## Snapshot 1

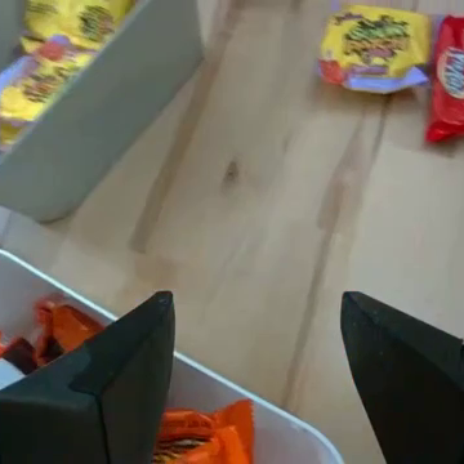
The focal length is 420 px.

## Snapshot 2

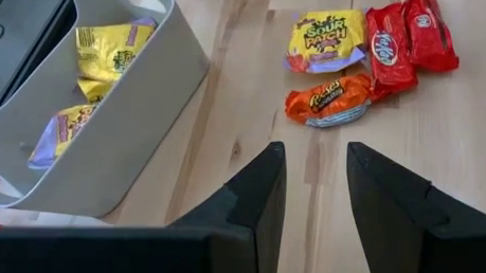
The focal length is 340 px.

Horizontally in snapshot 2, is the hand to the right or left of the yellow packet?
left
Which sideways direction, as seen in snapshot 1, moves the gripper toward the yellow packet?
right
